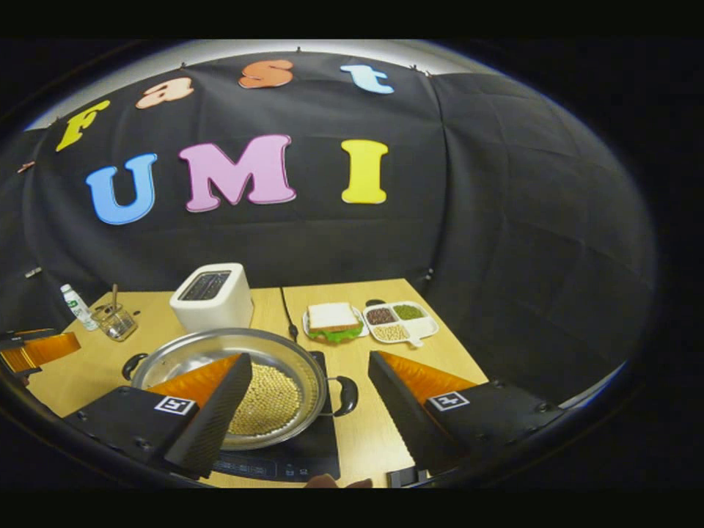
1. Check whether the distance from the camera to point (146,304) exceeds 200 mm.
yep
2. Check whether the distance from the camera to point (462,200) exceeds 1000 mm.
nope
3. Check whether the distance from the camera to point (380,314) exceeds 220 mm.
yep
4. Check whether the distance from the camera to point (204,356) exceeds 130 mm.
yep
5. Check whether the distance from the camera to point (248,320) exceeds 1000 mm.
nope
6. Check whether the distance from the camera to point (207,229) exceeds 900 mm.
nope
